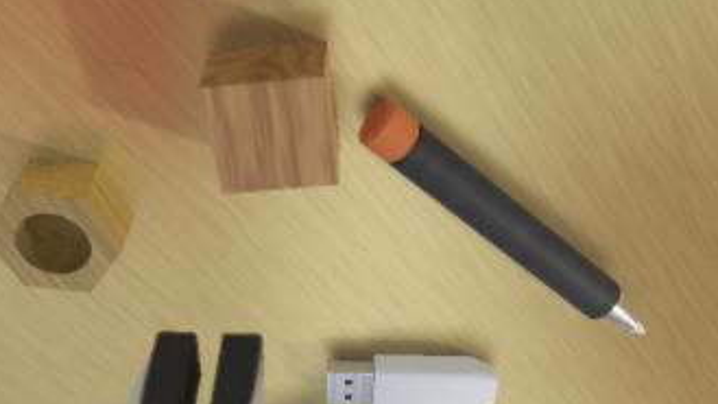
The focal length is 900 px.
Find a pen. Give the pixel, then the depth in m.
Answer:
[494,215], 0.191 m

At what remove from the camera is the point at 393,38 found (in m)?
0.179

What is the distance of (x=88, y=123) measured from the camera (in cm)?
19.0

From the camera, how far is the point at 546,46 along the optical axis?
0.181m

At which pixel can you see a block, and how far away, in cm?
(271, 116), 17.2 cm

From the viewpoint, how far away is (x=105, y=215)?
191 millimetres

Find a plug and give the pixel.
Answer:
(413, 385)

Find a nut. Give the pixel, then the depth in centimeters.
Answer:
(55, 250), 20.2 centimeters

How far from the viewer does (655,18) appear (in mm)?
177

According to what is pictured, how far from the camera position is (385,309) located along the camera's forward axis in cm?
22.0

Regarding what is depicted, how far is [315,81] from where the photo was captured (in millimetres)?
168

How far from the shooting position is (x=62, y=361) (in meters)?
0.231

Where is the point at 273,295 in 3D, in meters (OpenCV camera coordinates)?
(-0.021, 0.023, 0.218)
